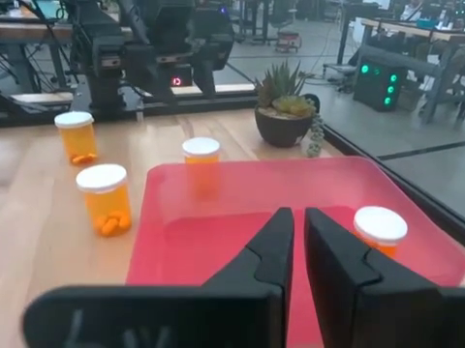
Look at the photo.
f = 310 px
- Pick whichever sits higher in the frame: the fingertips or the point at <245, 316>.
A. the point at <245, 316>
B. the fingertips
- B
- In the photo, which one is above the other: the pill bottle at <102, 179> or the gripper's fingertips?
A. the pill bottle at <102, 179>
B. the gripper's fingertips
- A
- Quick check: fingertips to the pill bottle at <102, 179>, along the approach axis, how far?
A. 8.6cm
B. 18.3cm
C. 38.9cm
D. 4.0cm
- B
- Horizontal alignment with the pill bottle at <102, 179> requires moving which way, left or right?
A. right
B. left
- B
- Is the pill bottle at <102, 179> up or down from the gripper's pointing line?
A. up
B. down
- B
